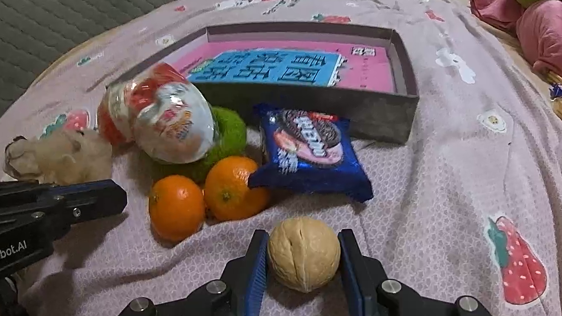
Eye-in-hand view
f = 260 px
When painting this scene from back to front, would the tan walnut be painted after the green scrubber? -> yes
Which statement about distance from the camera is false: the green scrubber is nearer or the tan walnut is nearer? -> the green scrubber is nearer
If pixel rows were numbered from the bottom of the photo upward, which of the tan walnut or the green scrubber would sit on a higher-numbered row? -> the green scrubber
